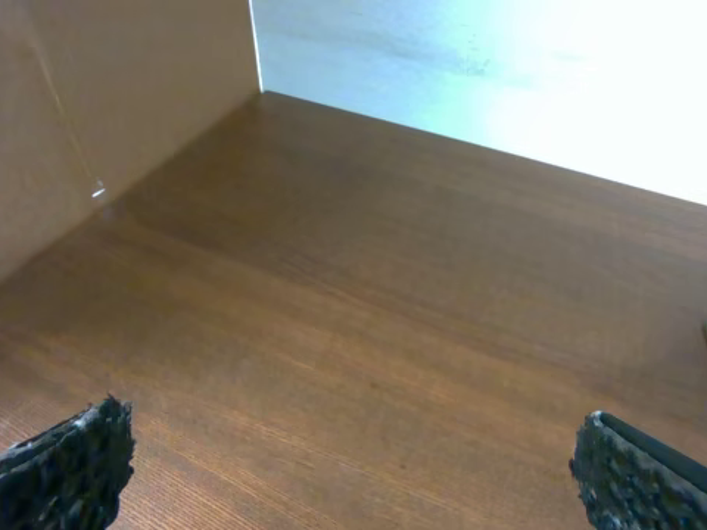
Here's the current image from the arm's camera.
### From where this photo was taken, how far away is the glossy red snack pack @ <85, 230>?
I don't see the glossy red snack pack anywhere in the frame.

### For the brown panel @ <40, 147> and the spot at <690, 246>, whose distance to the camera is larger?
The spot at <690, 246>

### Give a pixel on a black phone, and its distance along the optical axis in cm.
I can't spot any black phone.

